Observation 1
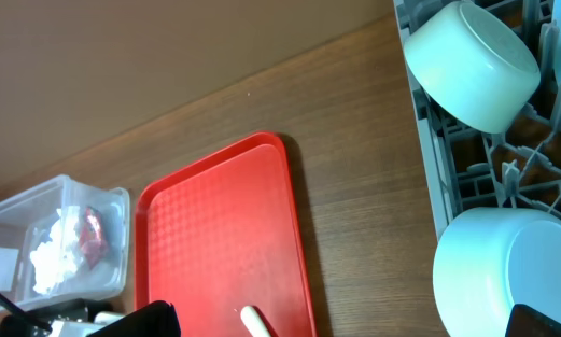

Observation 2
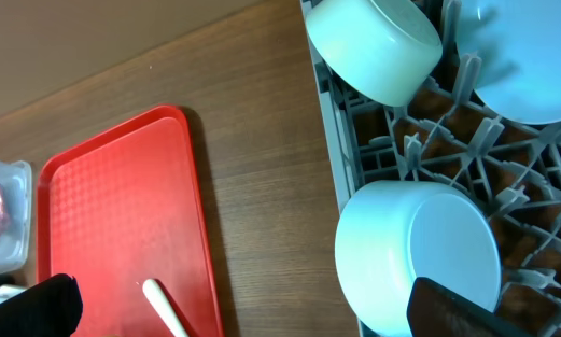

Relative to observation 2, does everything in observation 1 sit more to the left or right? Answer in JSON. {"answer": "right"}
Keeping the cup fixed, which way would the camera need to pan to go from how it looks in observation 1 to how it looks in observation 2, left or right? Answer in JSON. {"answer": "right"}
